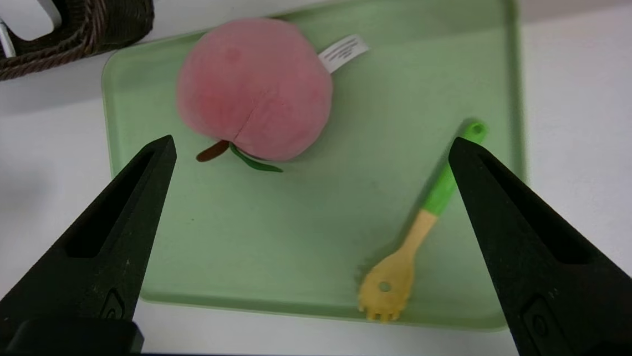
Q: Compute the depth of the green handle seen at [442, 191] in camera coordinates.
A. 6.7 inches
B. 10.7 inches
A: B. 10.7 inches
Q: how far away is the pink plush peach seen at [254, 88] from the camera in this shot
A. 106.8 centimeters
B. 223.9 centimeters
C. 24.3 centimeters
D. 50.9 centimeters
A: C. 24.3 centimeters
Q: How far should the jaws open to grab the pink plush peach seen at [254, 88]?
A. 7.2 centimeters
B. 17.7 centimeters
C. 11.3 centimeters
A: C. 11.3 centimeters
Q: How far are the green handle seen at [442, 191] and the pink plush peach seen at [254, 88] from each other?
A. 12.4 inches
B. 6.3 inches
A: B. 6.3 inches
